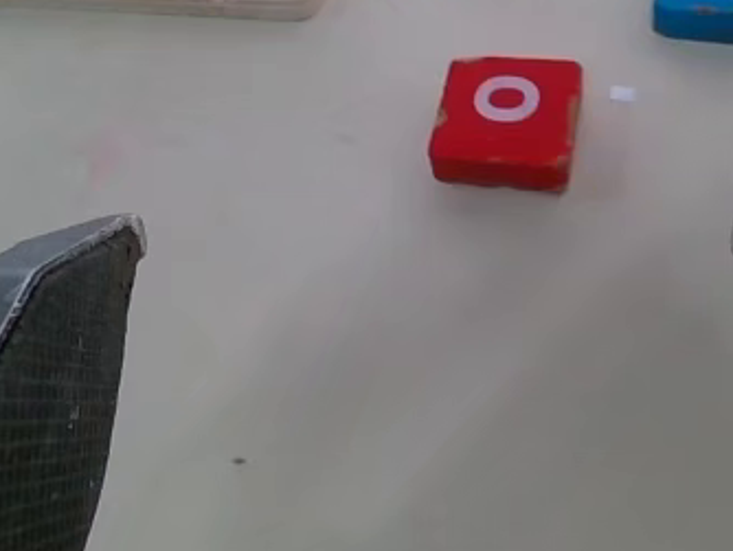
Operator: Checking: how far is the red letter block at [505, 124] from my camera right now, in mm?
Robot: approximately 181 millimeters
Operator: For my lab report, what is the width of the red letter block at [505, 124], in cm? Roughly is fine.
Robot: approximately 3 centimeters
